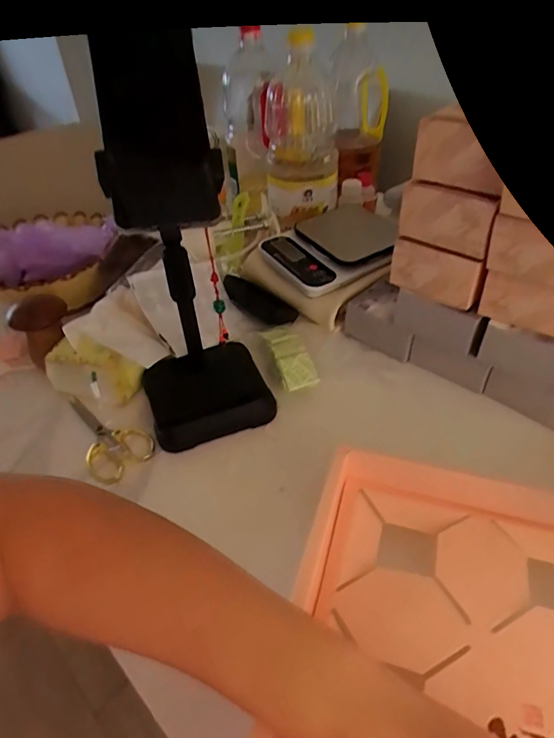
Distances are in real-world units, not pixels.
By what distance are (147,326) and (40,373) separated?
0.459ft

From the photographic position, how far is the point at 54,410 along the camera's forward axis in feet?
1.667

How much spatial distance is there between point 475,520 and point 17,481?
31.5 cm

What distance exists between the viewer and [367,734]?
8.42 inches

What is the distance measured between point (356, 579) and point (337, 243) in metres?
0.571

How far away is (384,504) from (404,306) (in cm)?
21.3

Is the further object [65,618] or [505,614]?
[505,614]

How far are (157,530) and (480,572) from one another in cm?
21.8

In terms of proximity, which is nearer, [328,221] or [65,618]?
[65,618]

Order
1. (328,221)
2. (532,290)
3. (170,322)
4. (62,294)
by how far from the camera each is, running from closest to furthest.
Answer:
(532,290)
(170,322)
(62,294)
(328,221)

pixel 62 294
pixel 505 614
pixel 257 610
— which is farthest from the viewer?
pixel 62 294

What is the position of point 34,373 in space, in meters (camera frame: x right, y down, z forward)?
(-0.283, 0.005, 0.552)

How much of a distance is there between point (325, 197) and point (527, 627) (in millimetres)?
561

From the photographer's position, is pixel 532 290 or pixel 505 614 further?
pixel 532 290

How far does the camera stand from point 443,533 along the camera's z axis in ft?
1.144

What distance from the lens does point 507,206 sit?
1.218 ft

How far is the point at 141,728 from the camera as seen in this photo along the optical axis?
3.083 ft

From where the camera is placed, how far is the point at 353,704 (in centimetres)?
22.1

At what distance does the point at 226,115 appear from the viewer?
2.232 feet

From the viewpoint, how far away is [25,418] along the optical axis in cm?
50.8

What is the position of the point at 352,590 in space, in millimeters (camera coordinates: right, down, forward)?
(52, 152, 324)

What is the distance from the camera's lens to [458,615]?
0.301 m

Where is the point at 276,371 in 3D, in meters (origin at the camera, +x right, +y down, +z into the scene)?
(0.000, 0.003, 0.498)
